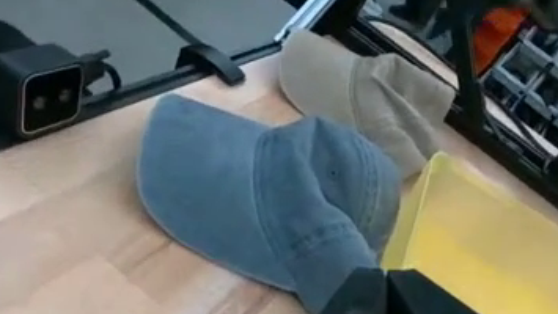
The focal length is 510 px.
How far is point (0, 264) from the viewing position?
0.27 m

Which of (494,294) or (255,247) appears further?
(494,294)

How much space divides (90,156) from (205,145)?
76mm

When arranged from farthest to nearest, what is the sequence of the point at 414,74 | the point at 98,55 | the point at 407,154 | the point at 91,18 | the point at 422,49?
the point at 91,18
the point at 422,49
the point at 414,74
the point at 407,154
the point at 98,55

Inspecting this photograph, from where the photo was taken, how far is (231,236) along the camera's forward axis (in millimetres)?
321

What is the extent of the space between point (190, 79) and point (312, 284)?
228 mm

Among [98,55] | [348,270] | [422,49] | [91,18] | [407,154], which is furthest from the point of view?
[91,18]

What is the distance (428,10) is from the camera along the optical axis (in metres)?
0.43

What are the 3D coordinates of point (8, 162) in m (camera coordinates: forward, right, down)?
(0.322, -0.159, 0.004)

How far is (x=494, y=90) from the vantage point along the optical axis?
192.5 centimetres

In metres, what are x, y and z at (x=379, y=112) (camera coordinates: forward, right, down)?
(0.474, 0.095, -0.041)

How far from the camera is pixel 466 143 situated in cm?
58.6

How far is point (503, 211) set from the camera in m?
0.42

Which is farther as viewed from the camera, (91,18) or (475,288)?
(91,18)

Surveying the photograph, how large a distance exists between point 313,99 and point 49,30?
4.580ft

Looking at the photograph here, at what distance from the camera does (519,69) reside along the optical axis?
73.07 inches

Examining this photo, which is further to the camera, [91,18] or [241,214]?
[91,18]

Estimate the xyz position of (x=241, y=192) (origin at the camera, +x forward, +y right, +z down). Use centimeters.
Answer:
(32.6, -2.3, 2.3)

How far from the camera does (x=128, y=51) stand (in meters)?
1.72

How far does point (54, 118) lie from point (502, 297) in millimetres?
364

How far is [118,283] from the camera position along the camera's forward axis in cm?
28.9

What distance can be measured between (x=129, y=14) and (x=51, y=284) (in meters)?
1.76

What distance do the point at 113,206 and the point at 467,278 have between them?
28.0 centimetres
